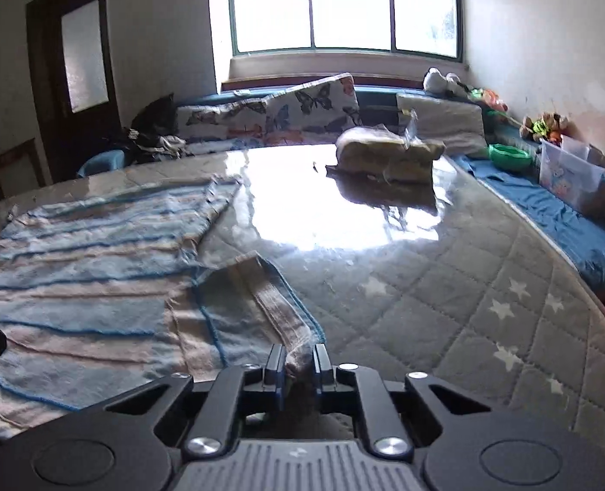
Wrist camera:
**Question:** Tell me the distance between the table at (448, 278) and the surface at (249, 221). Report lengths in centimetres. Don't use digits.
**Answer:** Twenty-one centimetres.

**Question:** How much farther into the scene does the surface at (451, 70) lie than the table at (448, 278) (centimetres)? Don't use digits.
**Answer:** Two hundred ten centimetres.

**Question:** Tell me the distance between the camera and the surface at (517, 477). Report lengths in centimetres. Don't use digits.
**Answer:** Four centimetres.

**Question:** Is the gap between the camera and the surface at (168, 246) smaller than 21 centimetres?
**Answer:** No.

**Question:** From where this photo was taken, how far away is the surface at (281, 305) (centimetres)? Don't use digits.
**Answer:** Twenty-one centimetres.

